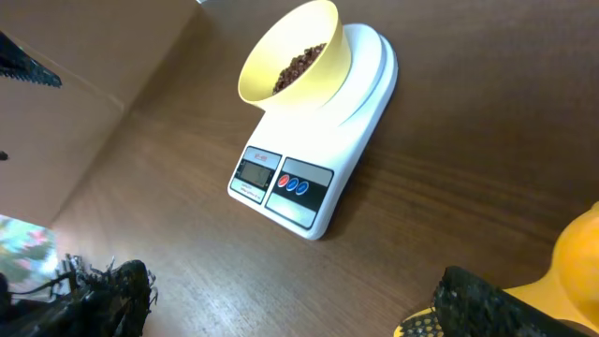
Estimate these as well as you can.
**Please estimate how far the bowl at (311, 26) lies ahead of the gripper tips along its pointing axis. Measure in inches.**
Approximately 10.7 inches.

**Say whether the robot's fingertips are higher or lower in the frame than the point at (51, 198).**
The robot's fingertips are lower in the frame.

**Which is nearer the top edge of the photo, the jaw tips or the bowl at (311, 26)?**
The bowl at (311, 26) is closer to the top edge than the jaw tips.

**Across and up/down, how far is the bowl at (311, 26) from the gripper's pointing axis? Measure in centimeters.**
It's 1.3 centimeters to the right and 7.4 centimeters up in the gripper's frame.

